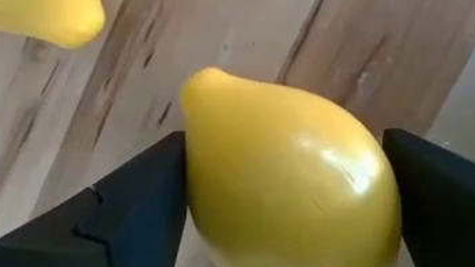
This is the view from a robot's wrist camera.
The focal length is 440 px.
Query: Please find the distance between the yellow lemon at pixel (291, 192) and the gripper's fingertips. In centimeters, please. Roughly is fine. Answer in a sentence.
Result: The distance from the fingertips to the yellow lemon at pixel (291, 192) is 3 cm.
